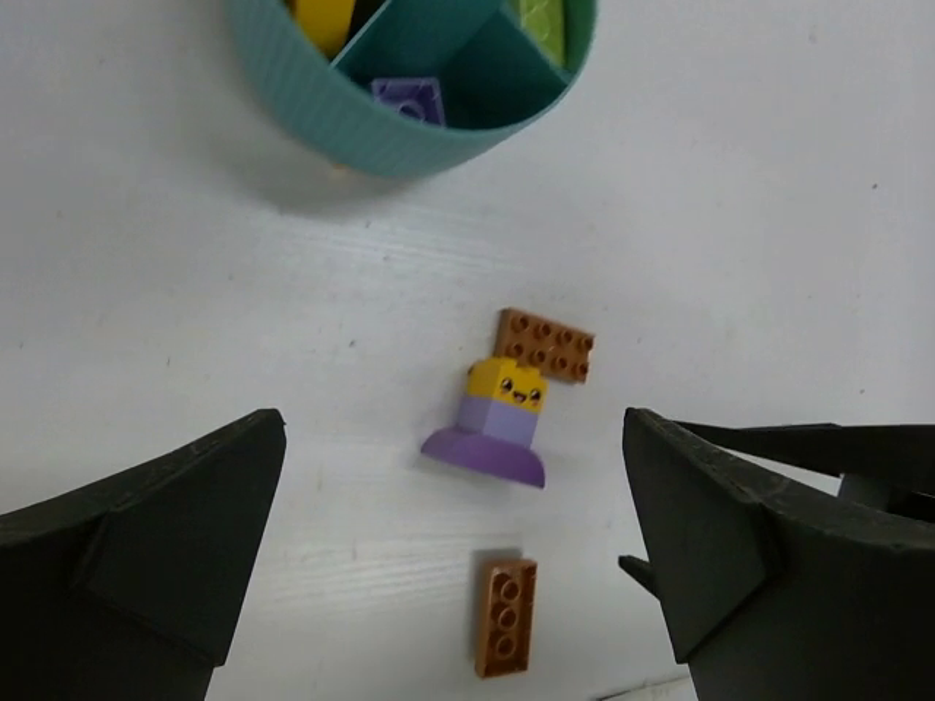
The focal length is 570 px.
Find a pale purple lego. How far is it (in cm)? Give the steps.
Pixel: (482, 415)
Edges: (459, 409), (534, 429)
Size in the image = sqrt((534 - 459)^2 + (429 - 409)^2) = 78 px
Real size ≈ 4.3 cm
Distance = focal length * real size / size in the image = 570 * 4.3 / 78 = 31.4 cm
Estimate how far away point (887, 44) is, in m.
0.533
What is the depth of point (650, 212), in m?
0.393
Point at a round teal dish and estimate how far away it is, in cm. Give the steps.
Pixel: (494, 73)
Edges: (256, 89), (569, 89)
Size in the image = 569 - 256 = 313 px
Real size ≈ 13.5 cm
Distance = focal length * real size / size in the image = 570 * 13.5 / 313 = 24.6 cm
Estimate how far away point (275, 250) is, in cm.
27.8
